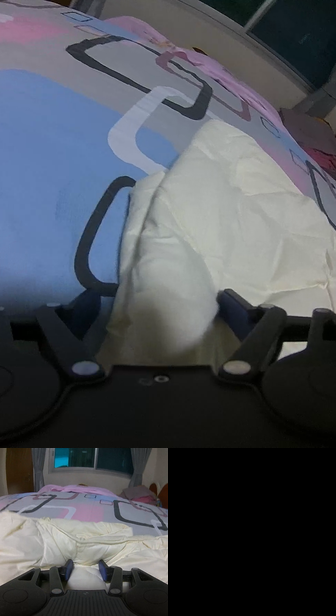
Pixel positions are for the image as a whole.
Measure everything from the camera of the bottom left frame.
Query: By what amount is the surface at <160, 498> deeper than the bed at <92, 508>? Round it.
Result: 79 cm
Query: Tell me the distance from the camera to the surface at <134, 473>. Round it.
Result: 144 cm
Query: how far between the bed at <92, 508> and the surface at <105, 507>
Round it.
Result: 7 cm
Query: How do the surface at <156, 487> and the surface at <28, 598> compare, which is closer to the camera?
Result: the surface at <28, 598>
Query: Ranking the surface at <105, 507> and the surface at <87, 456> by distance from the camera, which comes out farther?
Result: the surface at <87, 456>
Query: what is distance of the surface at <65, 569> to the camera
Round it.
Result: 9 cm
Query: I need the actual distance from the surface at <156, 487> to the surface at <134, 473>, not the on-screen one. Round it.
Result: 47 cm
